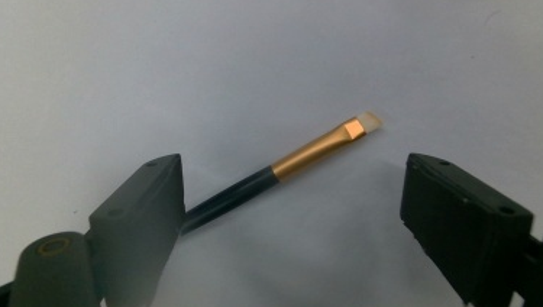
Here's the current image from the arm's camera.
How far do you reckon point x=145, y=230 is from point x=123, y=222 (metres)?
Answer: 0.010 metres
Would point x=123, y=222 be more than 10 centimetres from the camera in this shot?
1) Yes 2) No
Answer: 2
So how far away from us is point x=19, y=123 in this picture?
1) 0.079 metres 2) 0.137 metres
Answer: 2
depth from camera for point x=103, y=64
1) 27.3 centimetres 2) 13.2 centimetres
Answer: 2
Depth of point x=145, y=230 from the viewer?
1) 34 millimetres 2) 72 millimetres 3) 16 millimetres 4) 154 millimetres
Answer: 2
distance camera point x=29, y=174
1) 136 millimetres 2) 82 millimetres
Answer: 1
